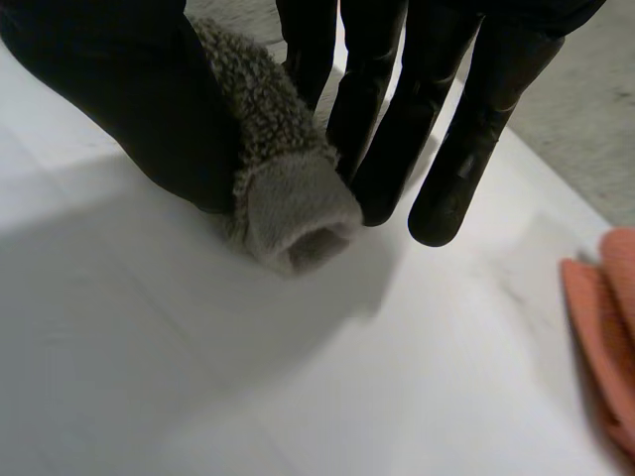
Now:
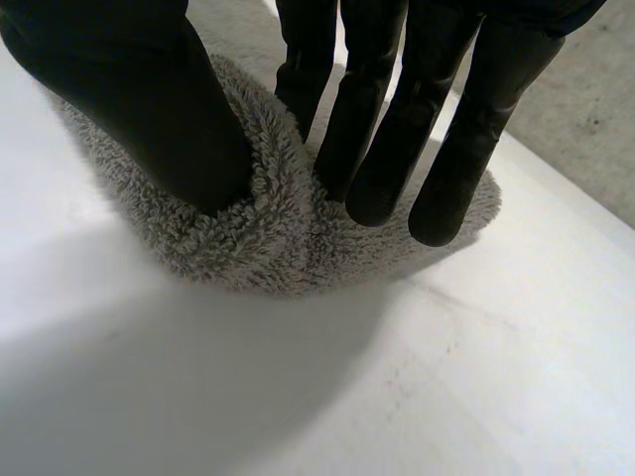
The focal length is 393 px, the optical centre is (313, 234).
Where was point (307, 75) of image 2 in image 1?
moved
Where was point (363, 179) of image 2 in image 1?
moved
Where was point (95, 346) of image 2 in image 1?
out of view
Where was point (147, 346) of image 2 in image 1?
out of view
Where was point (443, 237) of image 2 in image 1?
on the gripper
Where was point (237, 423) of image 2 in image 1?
out of view
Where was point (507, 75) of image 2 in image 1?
on the gripper
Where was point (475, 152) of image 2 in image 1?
on the gripper
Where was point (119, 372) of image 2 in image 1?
out of view
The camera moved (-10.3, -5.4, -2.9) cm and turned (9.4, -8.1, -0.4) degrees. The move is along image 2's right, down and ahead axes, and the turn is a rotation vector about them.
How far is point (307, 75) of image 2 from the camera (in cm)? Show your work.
Match in image 1: it moved, so can't triangulate
Estimated depth: about 14.4 cm
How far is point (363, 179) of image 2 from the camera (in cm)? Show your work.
Match in image 1: it moved, so can't triangulate
Estimated depth: about 12.3 cm
